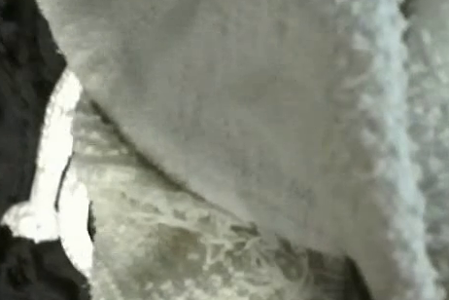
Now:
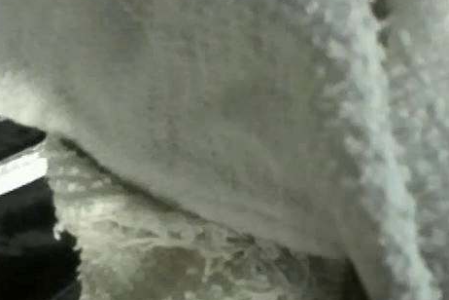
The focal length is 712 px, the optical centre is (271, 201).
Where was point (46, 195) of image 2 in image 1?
out of view
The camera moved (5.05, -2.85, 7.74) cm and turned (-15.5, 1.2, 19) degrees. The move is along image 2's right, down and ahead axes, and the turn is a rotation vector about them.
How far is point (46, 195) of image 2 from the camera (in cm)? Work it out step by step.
In image 1: out of view, so can't triangulate
Estimated depth ≈ 32.0 cm
